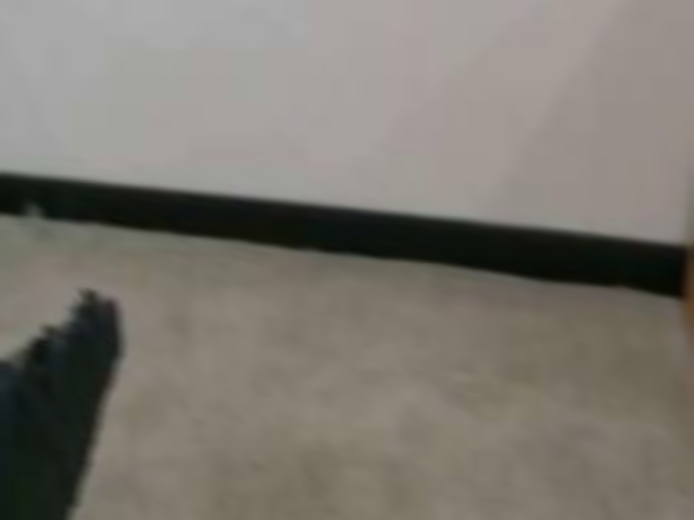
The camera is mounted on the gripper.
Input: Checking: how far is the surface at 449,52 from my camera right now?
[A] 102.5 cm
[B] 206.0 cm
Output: [A] 102.5 cm
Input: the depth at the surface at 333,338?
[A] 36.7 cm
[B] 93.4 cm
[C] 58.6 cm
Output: [B] 93.4 cm
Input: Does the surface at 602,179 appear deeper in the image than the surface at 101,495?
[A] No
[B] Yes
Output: [B] Yes
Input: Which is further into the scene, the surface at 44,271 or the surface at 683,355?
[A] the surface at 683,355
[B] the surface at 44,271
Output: [B] the surface at 44,271
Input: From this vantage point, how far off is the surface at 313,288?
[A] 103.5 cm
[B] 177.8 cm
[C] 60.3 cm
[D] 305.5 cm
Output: [A] 103.5 cm
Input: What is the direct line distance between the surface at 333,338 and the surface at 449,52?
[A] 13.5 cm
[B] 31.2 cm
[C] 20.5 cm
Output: [B] 31.2 cm
